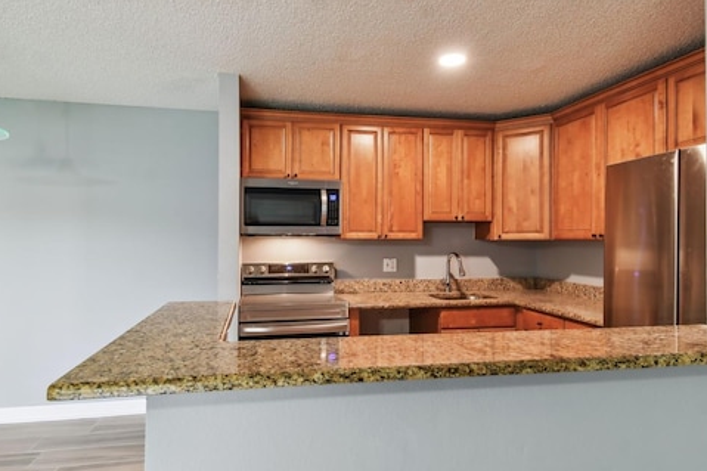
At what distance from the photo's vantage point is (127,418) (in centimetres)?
299

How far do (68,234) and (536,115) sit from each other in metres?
3.79

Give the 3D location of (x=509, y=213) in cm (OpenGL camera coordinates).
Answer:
(125, 18, -339)

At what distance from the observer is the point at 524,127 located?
336cm

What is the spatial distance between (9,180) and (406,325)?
132 inches

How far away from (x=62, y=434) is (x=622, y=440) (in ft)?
10.8

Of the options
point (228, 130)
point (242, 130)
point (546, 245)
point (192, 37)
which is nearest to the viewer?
point (192, 37)

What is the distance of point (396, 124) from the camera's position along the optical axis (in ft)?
10.9

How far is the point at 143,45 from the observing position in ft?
6.96

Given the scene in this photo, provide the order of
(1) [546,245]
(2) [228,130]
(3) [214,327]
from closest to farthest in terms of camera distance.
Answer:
(3) [214,327], (2) [228,130], (1) [546,245]

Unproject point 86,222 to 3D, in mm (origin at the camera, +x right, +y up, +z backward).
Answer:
(-2130, 105, -3062)

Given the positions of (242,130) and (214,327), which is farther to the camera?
(242,130)

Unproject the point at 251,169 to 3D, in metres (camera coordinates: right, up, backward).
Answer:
(-0.78, 0.50, -3.00)

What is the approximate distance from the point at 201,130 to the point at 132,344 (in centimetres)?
266

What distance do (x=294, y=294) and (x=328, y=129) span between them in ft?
4.38

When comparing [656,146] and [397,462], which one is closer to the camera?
[397,462]

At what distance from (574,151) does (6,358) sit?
14.7 feet

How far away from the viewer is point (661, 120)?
7.80 ft

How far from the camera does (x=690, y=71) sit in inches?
88.0

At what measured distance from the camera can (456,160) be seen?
343 cm

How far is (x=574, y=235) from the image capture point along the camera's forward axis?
9.87 ft

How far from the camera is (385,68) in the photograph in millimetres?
2509

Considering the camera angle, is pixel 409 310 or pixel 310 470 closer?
pixel 310 470
